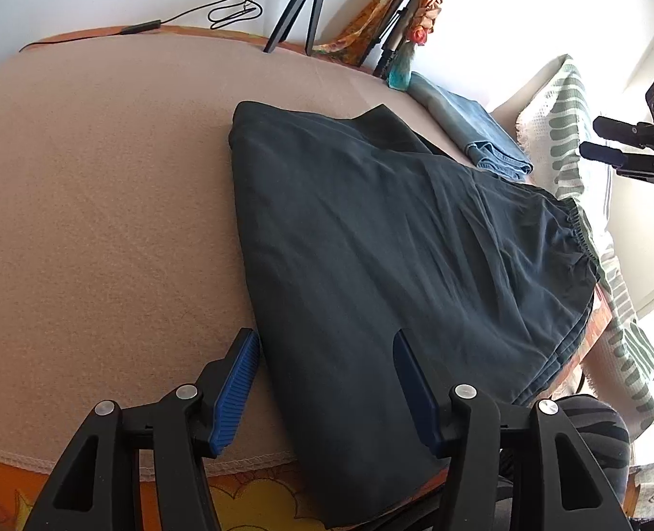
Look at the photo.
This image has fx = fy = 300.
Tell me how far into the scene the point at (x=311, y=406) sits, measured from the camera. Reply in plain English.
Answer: Seen from the camera, the point at (x=311, y=406) lies at a depth of 4.1 in.
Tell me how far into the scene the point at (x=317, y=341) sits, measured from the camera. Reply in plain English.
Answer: Seen from the camera, the point at (x=317, y=341) lies at a depth of 4.7 in.
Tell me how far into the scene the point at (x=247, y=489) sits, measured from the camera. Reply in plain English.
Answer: Seen from the camera, the point at (x=247, y=489) lies at a depth of 3.4 in.
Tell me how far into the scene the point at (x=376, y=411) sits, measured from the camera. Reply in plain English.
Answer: Seen from the camera, the point at (x=376, y=411) lies at a depth of 4.4 in.
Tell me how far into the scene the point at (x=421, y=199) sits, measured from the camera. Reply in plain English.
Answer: Seen from the camera, the point at (x=421, y=199) lies at a depth of 8.3 in.
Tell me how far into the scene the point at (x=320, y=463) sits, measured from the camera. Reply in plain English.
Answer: Seen from the camera, the point at (x=320, y=463) lies at a depth of 3.7 in.
